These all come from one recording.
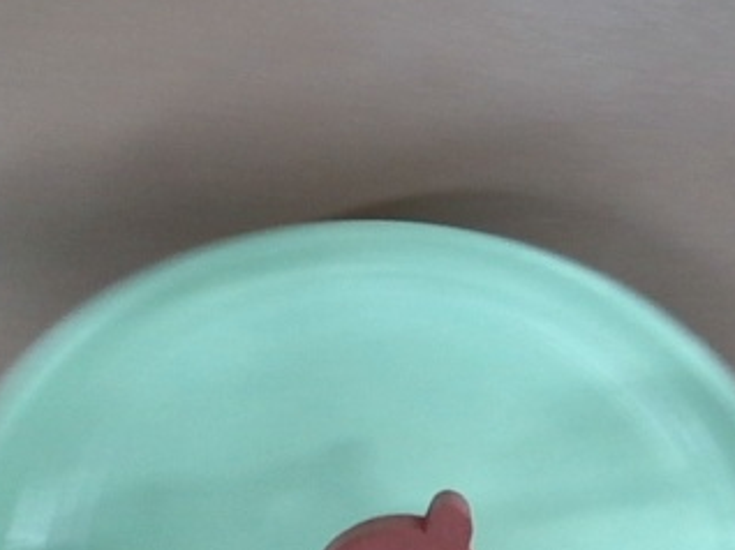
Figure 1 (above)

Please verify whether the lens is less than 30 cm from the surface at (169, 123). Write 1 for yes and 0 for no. 1
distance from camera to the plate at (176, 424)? 21.1 cm
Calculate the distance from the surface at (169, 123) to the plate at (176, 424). 6.8 cm
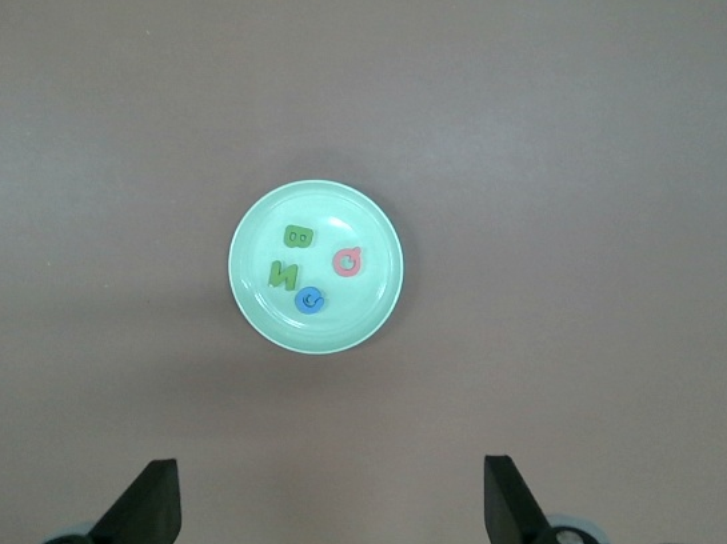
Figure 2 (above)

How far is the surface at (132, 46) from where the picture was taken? 58.7 cm
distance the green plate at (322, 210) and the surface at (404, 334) 17.5 cm
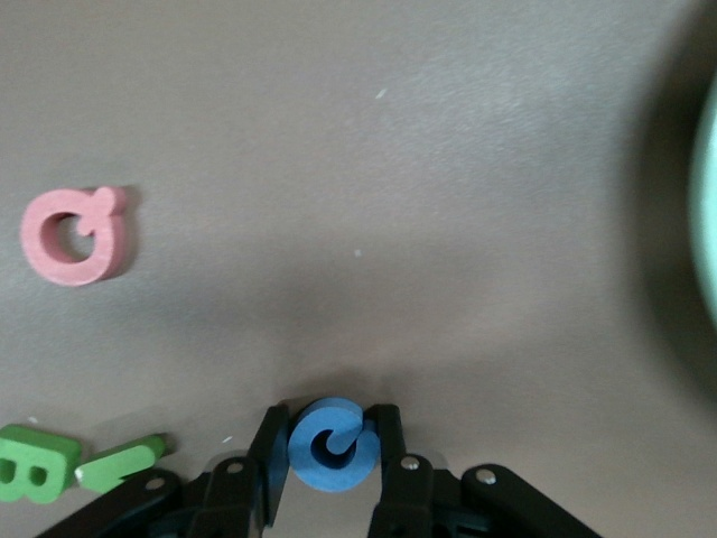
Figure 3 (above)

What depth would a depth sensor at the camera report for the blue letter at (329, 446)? 14.9 cm
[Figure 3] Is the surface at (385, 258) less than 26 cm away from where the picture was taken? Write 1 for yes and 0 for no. 1
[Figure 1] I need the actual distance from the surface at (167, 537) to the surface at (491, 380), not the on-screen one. 8.7 cm
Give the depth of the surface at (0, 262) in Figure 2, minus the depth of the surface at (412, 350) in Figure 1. 42.0 cm
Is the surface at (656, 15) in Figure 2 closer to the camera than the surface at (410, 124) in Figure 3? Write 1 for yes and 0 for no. 0
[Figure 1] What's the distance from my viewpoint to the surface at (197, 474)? 21.3 cm
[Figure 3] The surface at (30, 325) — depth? 15.7 cm
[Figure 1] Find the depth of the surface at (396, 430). 20.7 cm
